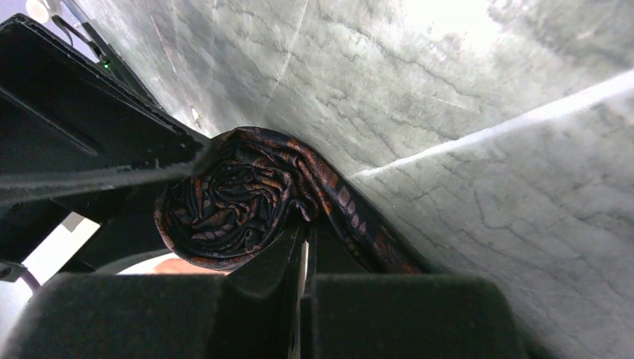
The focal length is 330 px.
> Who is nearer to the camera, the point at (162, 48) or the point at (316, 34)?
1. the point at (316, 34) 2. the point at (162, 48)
1
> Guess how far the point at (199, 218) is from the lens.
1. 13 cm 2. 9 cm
1
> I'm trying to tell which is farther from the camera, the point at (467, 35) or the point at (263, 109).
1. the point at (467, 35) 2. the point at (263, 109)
2
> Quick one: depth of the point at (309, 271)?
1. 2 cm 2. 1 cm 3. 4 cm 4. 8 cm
4
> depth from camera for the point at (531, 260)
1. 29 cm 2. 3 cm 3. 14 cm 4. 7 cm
4
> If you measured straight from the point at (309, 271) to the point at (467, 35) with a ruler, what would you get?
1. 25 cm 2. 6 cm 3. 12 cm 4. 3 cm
2
